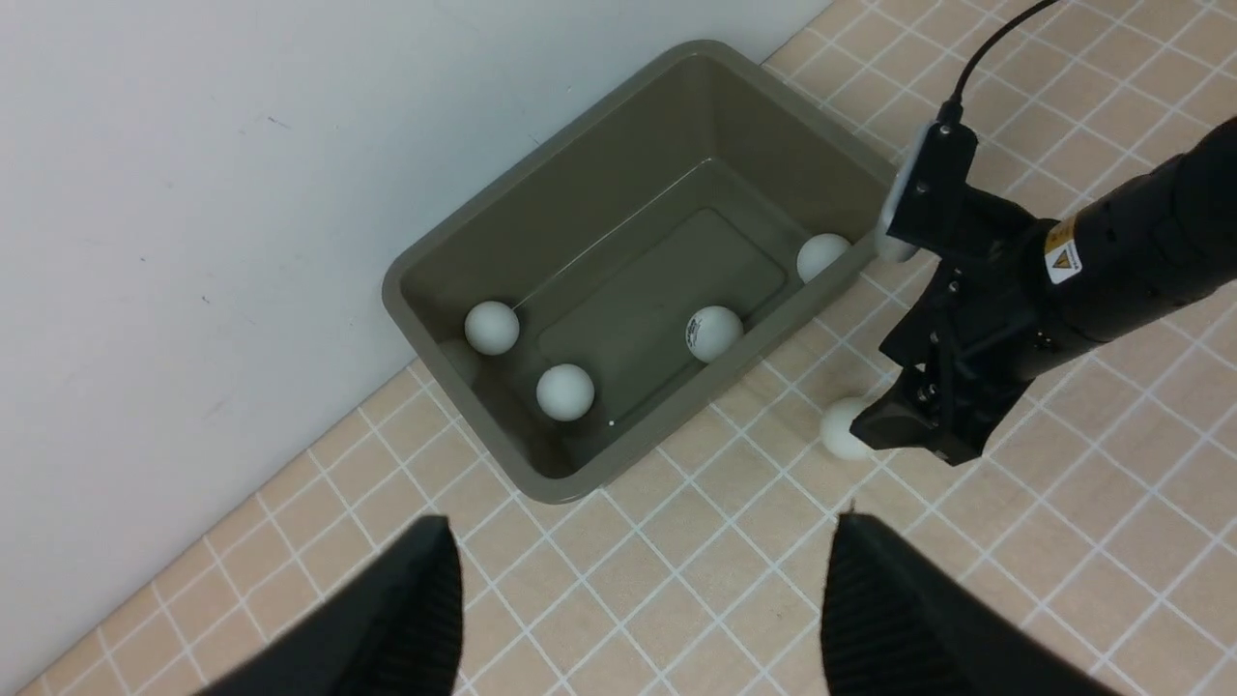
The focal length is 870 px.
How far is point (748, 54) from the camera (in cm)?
71.5
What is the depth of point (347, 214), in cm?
55.6
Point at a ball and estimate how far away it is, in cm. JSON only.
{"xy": [491, 325], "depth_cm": 62.8}
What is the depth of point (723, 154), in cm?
67.9
